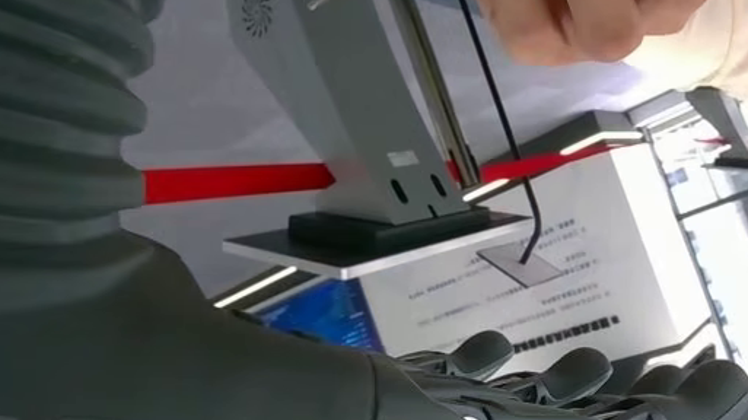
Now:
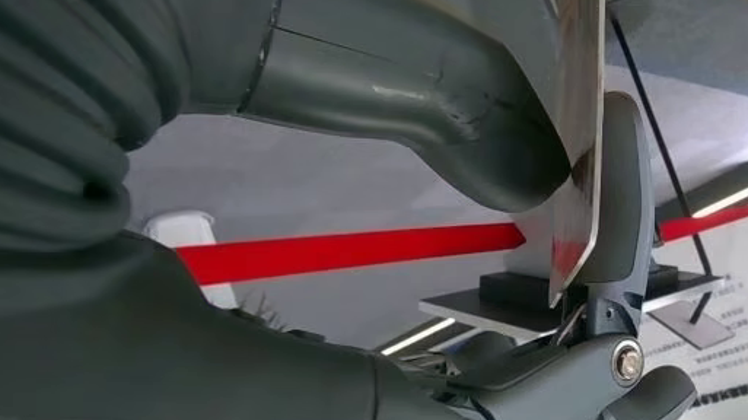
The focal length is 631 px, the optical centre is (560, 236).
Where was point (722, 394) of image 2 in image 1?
[565, 333]
